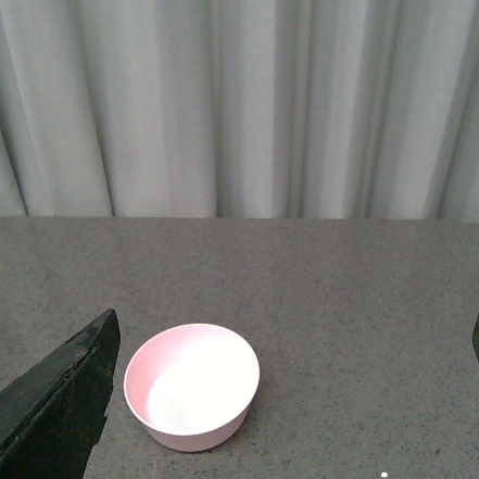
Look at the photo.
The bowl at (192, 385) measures 11.9 centimeters across.
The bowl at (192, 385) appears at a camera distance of 43.8 centimeters.
